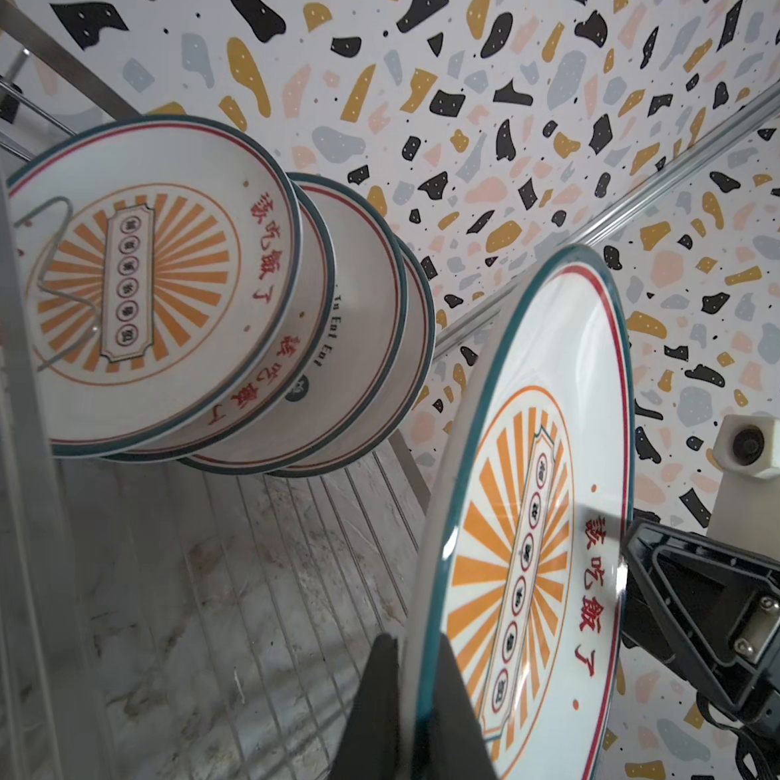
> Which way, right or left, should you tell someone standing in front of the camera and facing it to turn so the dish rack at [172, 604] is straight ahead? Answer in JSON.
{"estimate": "right"}
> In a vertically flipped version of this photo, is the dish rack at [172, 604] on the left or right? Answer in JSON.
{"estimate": "left"}
